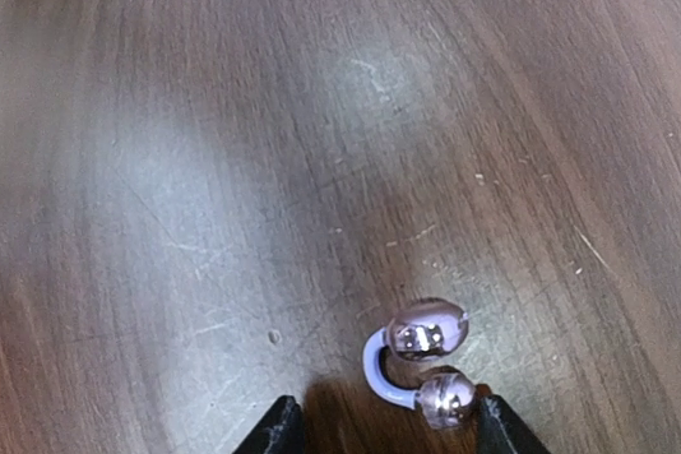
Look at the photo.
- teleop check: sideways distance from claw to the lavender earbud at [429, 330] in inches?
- 0.4 inches right
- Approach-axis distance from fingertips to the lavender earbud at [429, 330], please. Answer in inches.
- 0.6 inches
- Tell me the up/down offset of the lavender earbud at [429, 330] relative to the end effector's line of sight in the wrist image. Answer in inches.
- 0.6 inches up
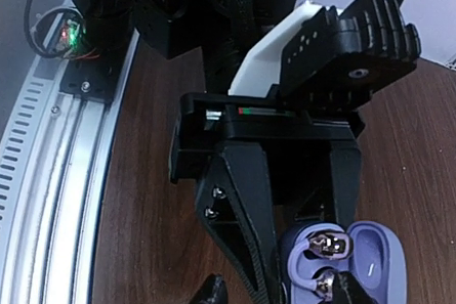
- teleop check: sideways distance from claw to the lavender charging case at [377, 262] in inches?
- 1.6 inches right
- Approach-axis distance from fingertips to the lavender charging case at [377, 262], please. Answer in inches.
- 1.1 inches
